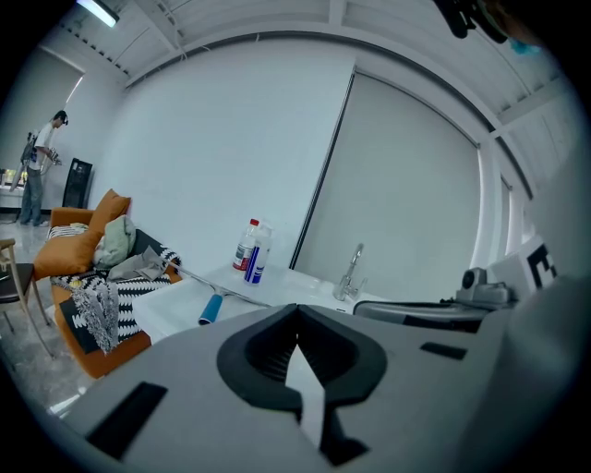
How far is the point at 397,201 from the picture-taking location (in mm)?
746

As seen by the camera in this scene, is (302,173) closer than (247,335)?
No

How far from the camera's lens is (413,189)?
734 millimetres

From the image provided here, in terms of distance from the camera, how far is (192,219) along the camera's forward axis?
68.3 centimetres

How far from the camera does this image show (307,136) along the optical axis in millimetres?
627

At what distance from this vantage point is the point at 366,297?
599 millimetres

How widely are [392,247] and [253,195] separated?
2.793 ft

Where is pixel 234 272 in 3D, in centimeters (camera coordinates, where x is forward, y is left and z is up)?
(48.7, 22.9, -13.4)

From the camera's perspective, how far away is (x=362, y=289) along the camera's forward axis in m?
0.506

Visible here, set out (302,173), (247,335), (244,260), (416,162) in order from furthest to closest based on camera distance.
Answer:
(416,162)
(302,173)
(244,260)
(247,335)

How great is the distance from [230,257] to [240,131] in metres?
0.707

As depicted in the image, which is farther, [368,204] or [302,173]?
[368,204]

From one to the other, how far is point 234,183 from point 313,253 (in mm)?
583

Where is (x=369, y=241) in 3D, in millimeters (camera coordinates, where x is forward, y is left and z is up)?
(767, -439, -32)

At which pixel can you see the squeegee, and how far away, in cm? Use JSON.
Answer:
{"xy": [211, 308], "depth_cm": 24.8}

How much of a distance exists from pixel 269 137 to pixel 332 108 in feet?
1.331

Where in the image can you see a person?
(36, 175)

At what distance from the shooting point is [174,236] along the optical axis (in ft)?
2.279

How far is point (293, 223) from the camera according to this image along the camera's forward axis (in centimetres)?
63.6
